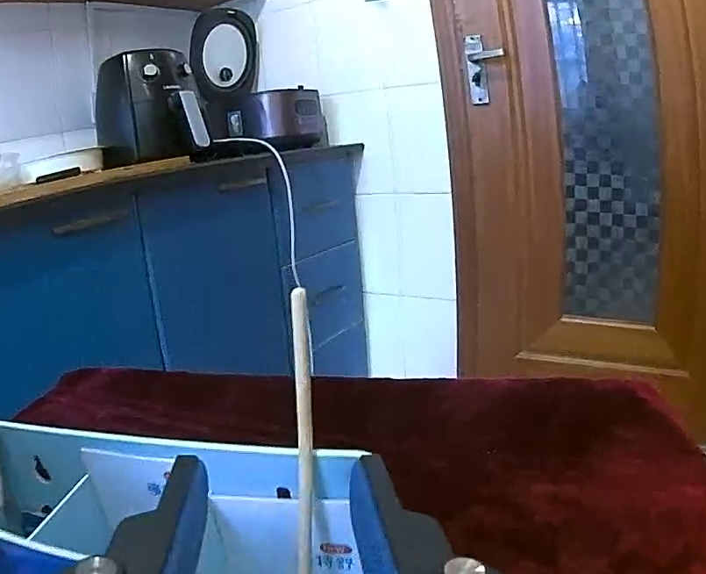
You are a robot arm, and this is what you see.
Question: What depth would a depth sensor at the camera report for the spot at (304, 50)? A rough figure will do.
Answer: 150 centimetres

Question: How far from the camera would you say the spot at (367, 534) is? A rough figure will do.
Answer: 10 centimetres

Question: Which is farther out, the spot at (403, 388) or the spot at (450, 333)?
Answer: the spot at (450, 333)

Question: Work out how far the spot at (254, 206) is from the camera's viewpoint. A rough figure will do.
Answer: 116 centimetres

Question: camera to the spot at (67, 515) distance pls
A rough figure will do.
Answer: 18 centimetres

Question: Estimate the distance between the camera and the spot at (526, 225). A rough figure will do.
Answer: 133 centimetres

